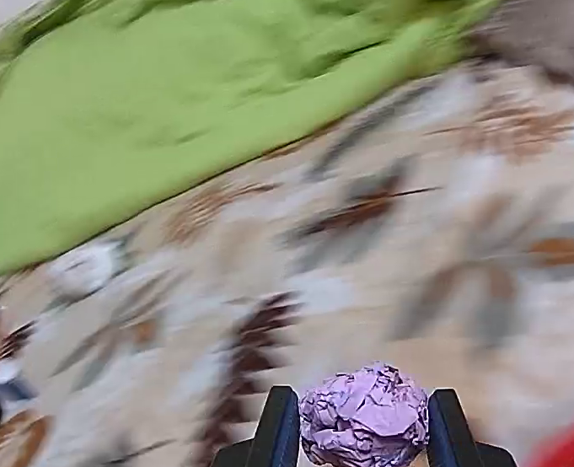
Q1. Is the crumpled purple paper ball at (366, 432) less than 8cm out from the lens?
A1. No.

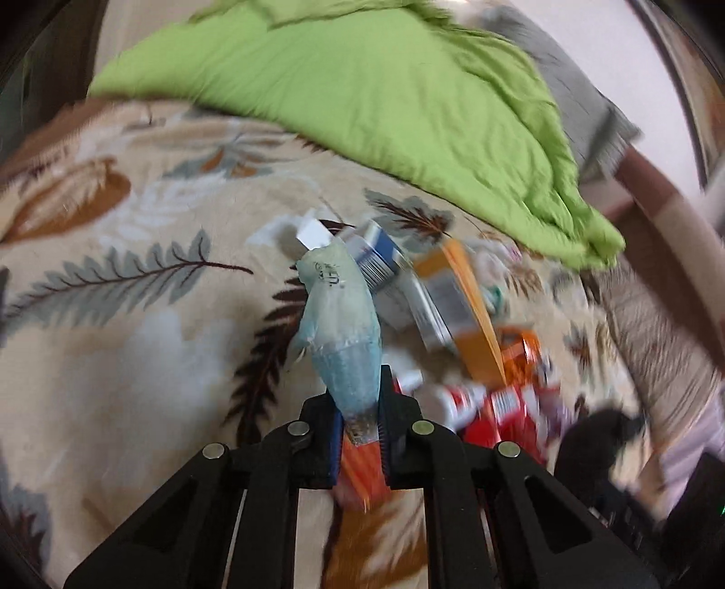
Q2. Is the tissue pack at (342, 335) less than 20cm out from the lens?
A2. Yes.

